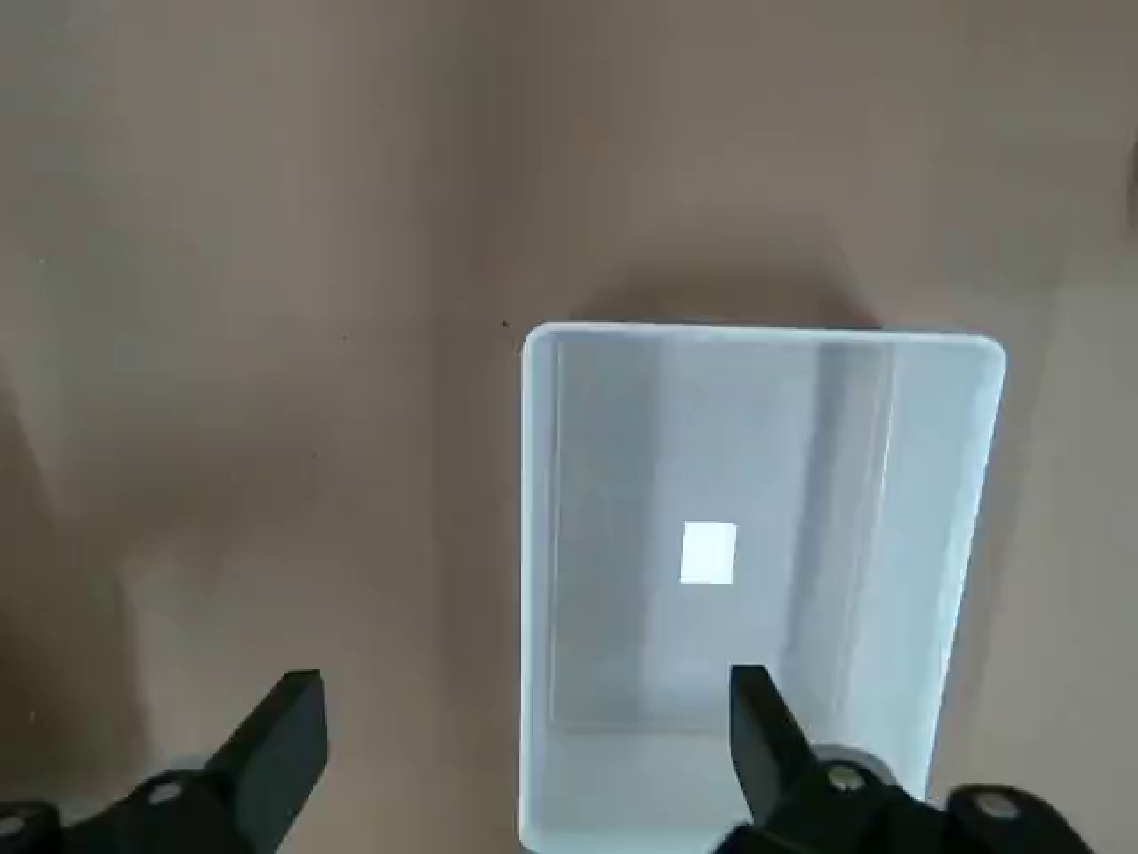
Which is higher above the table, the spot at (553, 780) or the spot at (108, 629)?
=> The spot at (553, 780).
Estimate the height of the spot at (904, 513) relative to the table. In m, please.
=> Roughly 0.035 m.
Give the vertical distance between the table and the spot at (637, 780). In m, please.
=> Roughly 0.040 m.
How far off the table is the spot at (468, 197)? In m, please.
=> Roughly 0.000 m.
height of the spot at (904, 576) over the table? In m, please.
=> Roughly 0.046 m.
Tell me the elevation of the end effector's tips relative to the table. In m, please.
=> Roughly 0.295 m.
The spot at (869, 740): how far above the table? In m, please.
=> Roughly 0.027 m.
